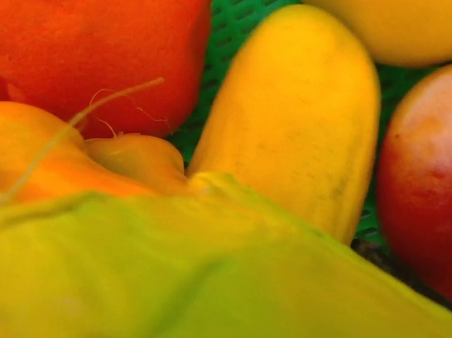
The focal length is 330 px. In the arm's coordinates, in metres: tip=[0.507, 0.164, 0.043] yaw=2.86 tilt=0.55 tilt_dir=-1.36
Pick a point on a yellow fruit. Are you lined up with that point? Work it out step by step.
Yellow fruit: pixel (293, 121)
Spot straight below the gripper: (241, 259)
Error right in the picture ≈ 0.014 m
Error up in the picture ≈ 0.041 m
Picture right, in the arm's axes = (cos(yaw), sin(yaw)) = (cos(2.86), sin(2.86)) = (-0.961, 0.278)
Picture up, in the arm's axes = (-sin(yaw), cos(yaw)) = (-0.278, -0.961)
Move = error right × picture right + error up × picture up = 0.014 × (-0.961, 0.278) + 0.041 × (-0.278, -0.961) = (-0.025, -0.036) m
New position = tip + move = (0.507, 0.164) + (-0.025, -0.036) = (0.482, 0.128) m
Length of the move = √((-0.025)² + (-0.036)²) = 0.044 m
Lined up (within 0.02 m)? 0.044 ≥ 0.02, so no
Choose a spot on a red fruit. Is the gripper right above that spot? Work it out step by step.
Red fruit: pixel (436, 169)
Spot straight below the gripper: (241, 259)
Error right in the picture ≈ 0.056 m
Error up in the picture ≈ 0.026 m
Picture right, in the arm's axes = (cos(yaw), sin(yaw)) = (cos(2.86), sin(2.86)) = (-0.961, 0.278)
Picture up, in the arm's axes = (-sin(yaw), cos(yaw)) = (-0.278, -0.961)
Move = error right × picture right + error up × picture up = 0.056 × (-0.961, 0.278) + 0.026 × (-0.278, -0.961) = (-0.061, -0.009) m
New position = tip + move = (0.507, 0.164) + (-0.061, -0.009) = (0.446, 0.155) m
Length of the move = √((-0.061)² + (-0.009)²) = 0.062 m
Lined up (within 0.02 m)? 0.062 ≥ 0.02, so no
